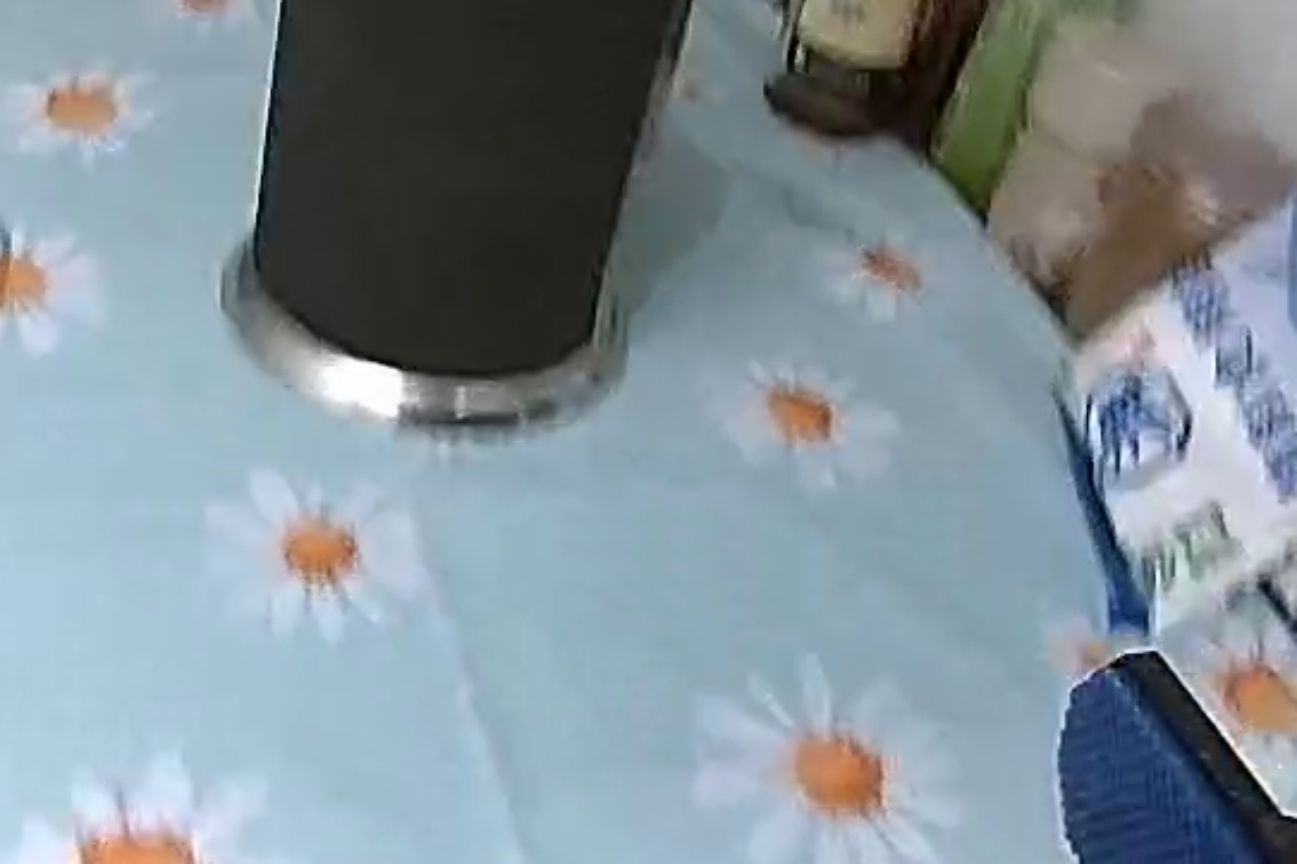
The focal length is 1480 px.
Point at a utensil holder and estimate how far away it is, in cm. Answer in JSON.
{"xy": [479, 29], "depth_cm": 33.9}
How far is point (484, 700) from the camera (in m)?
0.320
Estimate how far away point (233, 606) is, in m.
0.331
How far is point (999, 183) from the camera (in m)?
0.517
